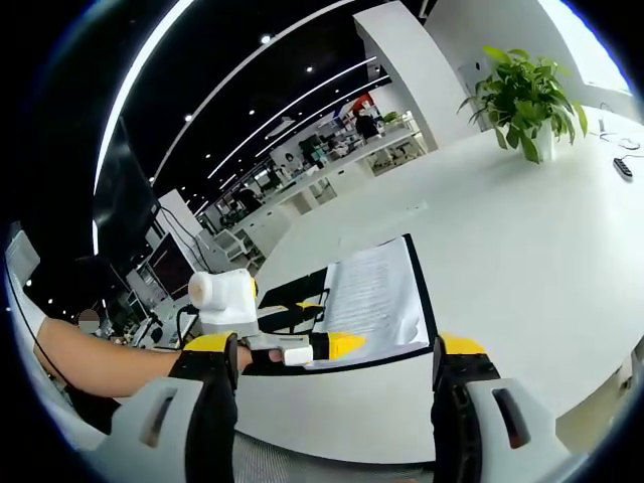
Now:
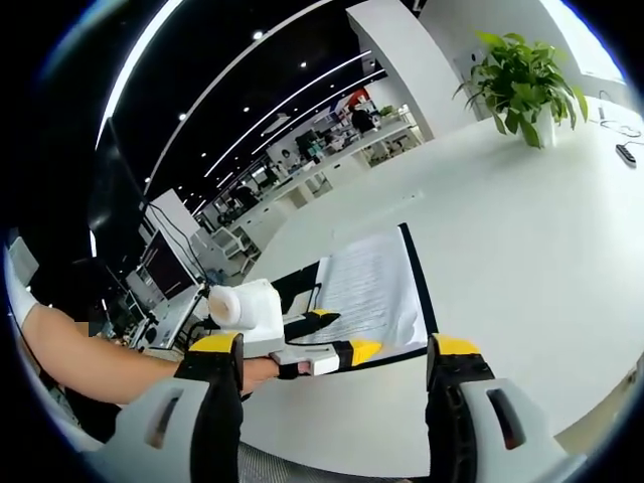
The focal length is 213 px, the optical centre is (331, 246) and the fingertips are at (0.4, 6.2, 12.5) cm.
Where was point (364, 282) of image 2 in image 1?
[370, 287]
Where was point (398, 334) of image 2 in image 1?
[401, 335]
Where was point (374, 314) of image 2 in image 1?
[380, 317]
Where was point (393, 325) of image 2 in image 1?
[397, 327]
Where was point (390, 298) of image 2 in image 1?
[395, 303]
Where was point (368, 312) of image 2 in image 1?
[374, 315]
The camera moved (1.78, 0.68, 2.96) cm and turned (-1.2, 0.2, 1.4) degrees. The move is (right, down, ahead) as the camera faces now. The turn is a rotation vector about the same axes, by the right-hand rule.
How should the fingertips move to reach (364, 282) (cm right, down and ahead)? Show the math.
In image 1: (370, 287)
Lens distortion: small
Without the rotation = (370, 287) rotated by (1.2, -0.2, -1.4) degrees = (370, 281)
Parallax in x = 370 - 364 = 6 px, too small to triangulate
Depth by eye ~ 37.7 cm
Right of the camera ~ 6.1 cm
Down from the camera ~ 6.5 cm
From the fingertips = (right, down, depth) - fingertips = (6.1, 6.5, 37.7) - (0.4, 6.2, 12.5) = (5.7, 0.3, 25.2) cm
Between the fingers? no
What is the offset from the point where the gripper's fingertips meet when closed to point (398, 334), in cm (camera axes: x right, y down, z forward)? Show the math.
In image 1: (401, 335)
Lens distortion: small
Without the rotation = (401, 335) rotated by (1.2, -0.2, -1.4) degrees = (402, 328)
Parallax in y = 328 - 334 = -6 px, too small to triangulate
Depth by eye ~ 24.4 cm
Right of the camera ~ 8.6 cm
Down from the camera ~ 11.2 cm
From the fingertips = (right, down, depth) - fingertips = (8.6, 11.2, 24.4) - (0.4, 6.2, 12.5) = (8.2, 5.0, 11.9) cm
Between the fingers? no
